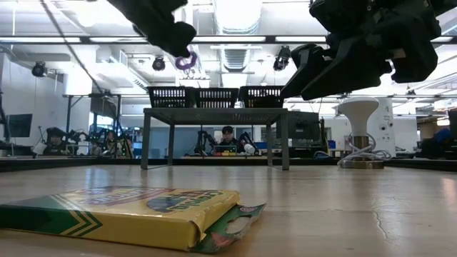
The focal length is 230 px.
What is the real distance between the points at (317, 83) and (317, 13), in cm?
10.4
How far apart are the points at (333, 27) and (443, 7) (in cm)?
14.9
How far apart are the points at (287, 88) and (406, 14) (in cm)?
13.6
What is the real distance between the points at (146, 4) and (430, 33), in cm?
42.7
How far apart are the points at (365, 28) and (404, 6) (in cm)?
7.1
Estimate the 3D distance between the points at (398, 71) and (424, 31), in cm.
4.9
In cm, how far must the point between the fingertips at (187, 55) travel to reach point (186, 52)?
1.7
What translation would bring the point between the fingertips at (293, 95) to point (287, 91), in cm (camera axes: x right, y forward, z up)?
-0.1, 2.1, 0.9
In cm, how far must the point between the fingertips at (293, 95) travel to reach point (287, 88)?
2.4
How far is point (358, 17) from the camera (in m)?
0.26
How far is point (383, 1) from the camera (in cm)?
33.9
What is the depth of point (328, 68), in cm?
25.7
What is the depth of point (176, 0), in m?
0.43
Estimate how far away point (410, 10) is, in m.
0.28
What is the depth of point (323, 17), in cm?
29.2
